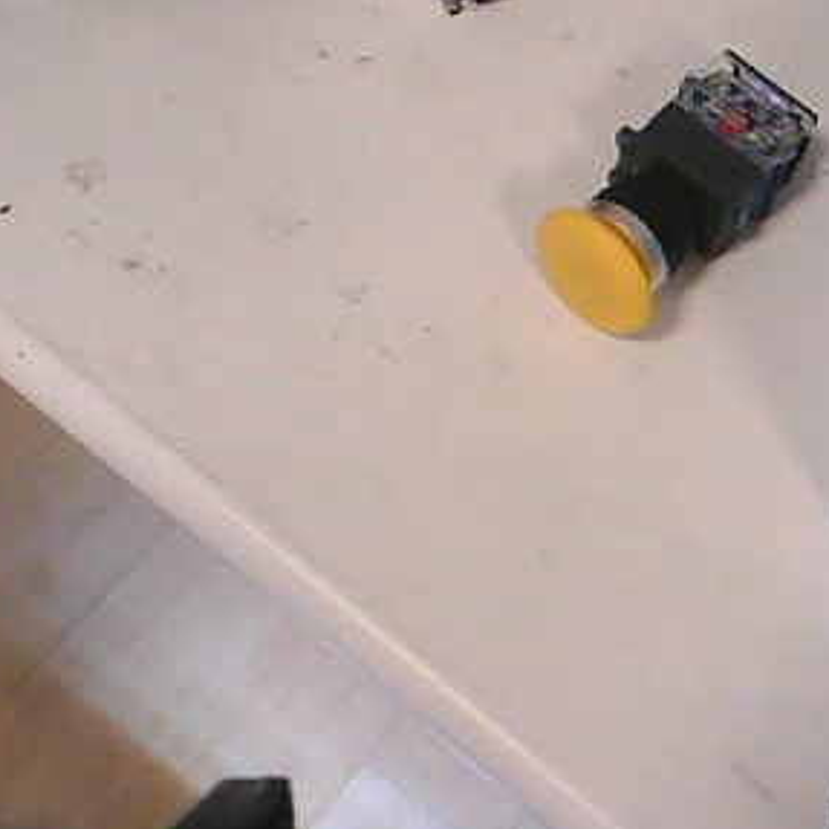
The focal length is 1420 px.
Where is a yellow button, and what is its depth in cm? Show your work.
Pixel: (599, 270)
Opposite edges: (547, 219), (649, 321)
Size in the image = sqrt((649 - 547)^2 + (321 - 219)^2) = 144 px
Real size ≈ 3.7 cm
Depth = focal length * real size / size in the image = 1420 * 3.7 / 144 = 36.5 cm
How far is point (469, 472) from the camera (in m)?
0.377
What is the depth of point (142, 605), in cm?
112.5
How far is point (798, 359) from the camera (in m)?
0.394
